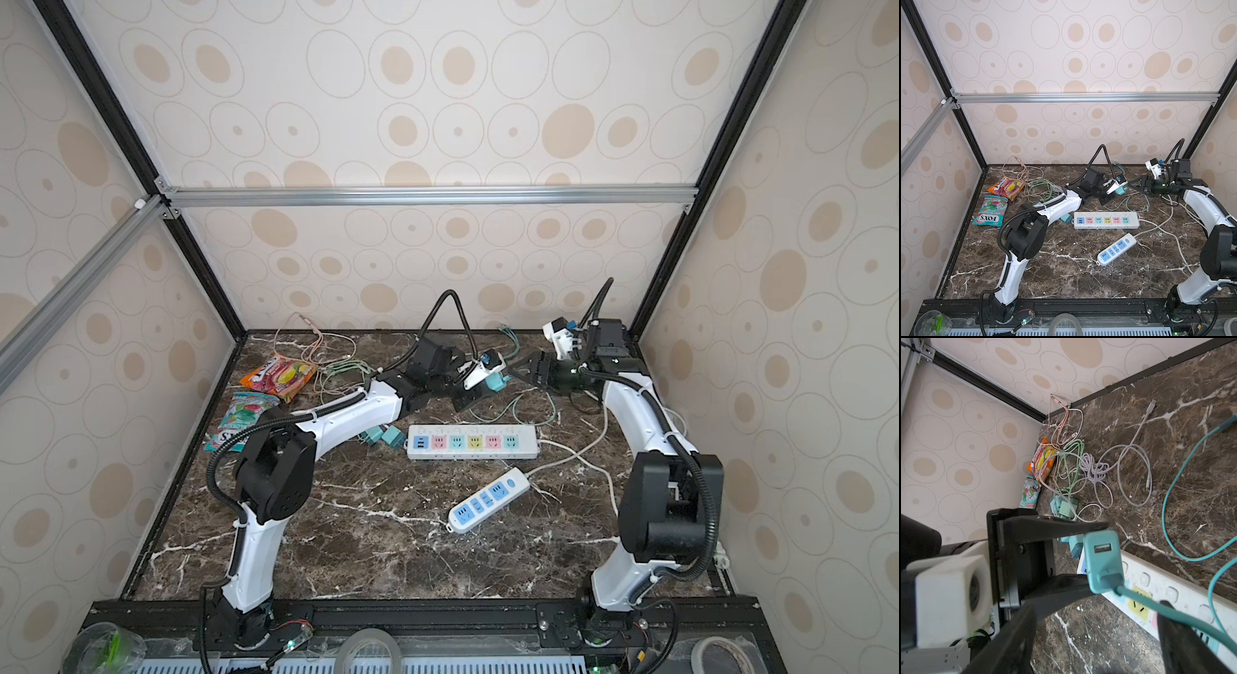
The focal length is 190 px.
- How far must the end effector move forward until its tips are level with the charger at pixel (1102, 559)?
- ~41 mm
